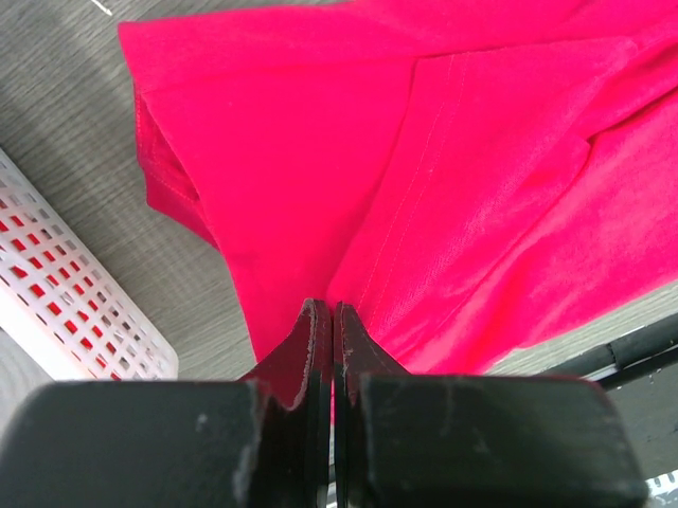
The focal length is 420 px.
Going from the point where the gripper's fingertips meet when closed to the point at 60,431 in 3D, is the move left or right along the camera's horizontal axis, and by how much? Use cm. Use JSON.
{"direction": "left", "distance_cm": 1.8}

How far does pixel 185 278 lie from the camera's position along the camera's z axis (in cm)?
26.7

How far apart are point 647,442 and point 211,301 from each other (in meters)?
0.346

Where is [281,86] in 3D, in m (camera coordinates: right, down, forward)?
(-0.030, -0.086, 0.209)

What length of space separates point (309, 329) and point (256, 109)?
0.472 feet

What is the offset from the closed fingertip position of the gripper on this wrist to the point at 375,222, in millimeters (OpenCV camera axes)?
(22, -36, 76)

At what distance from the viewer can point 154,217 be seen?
251 millimetres

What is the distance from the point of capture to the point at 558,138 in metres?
0.209

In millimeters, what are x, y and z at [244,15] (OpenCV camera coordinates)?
(-45, -114, 194)

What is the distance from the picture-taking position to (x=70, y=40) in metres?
0.213

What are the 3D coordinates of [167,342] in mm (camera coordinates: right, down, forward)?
(-119, 60, 286)

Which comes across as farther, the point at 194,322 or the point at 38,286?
the point at 194,322

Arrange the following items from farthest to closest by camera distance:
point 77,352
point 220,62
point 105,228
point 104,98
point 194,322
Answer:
point 194,322 > point 105,228 > point 104,98 > point 220,62 > point 77,352

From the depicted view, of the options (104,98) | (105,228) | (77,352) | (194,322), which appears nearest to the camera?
(77,352)

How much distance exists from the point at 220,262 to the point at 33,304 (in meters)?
0.106

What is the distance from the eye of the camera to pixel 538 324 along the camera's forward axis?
0.250m

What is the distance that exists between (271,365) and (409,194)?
15.6cm

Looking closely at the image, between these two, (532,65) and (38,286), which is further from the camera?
(532,65)

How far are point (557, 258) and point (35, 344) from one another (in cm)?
26.5

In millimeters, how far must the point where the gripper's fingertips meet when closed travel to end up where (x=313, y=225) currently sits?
88

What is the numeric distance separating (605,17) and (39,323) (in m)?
0.290

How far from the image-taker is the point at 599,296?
25.5 centimetres

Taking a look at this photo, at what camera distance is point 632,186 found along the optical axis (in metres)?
0.236

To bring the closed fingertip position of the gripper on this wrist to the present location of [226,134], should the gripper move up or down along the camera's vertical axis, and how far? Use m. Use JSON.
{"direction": "up", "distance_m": 0.081}

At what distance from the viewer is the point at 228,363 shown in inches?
11.51

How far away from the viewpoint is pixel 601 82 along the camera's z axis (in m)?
0.206

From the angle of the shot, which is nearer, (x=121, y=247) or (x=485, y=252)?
(x=485, y=252)
